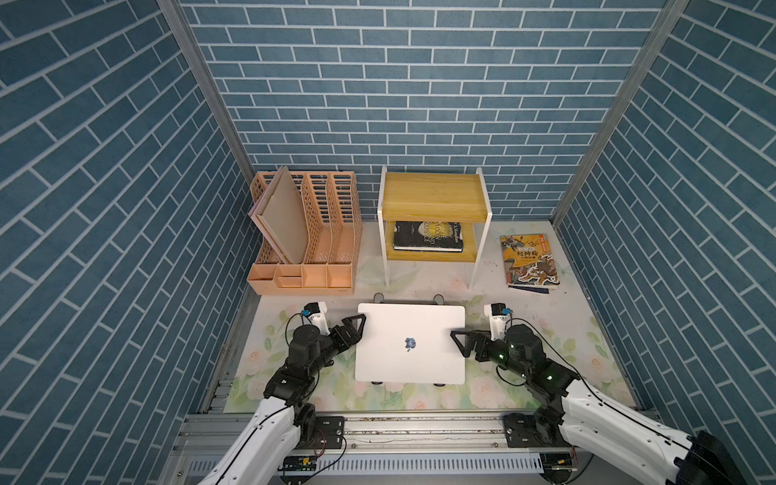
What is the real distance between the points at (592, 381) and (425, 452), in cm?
50.9
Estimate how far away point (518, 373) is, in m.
0.670
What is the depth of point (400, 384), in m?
0.828
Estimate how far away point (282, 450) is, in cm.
58.9
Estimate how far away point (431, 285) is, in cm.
103.9
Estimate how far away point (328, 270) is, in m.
0.988
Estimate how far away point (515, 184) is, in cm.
113.5
